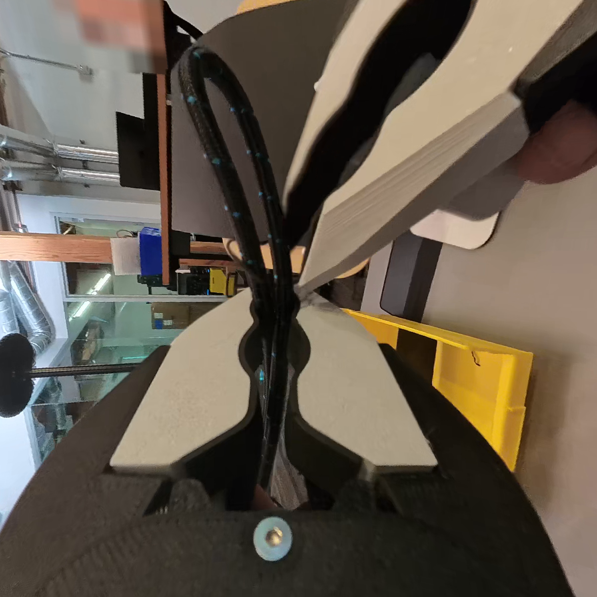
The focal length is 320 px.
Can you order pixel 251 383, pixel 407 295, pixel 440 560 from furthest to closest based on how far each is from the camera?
pixel 407 295, pixel 251 383, pixel 440 560

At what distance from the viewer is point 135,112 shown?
374.9 cm

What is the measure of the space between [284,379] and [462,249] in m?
0.446

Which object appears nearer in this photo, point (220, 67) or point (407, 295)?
point (220, 67)

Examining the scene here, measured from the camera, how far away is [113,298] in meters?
3.699

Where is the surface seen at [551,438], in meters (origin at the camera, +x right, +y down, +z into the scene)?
(0.274, 0.154, 0.367)

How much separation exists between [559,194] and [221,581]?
45.9 cm

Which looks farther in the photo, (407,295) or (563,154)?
(407,295)

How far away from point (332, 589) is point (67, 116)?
486.3 centimetres

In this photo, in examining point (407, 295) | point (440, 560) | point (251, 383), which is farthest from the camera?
point (407, 295)

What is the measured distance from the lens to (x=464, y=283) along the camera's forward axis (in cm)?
47.8

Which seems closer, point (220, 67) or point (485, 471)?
point (485, 471)

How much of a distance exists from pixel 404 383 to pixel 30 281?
14.533ft

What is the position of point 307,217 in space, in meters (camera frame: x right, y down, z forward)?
(0.002, -0.027, 0.112)

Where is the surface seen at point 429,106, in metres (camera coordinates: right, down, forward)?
(0.028, -0.042, 0.076)

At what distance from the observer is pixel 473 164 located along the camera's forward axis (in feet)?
0.248

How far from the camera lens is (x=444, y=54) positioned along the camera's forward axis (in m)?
0.103

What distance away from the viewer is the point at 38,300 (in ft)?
10.571

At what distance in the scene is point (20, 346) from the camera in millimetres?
1507

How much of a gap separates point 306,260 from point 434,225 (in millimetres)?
486

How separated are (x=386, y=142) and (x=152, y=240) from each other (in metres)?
1.657

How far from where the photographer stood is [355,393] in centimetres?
7.8

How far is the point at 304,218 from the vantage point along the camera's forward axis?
0.367 feet
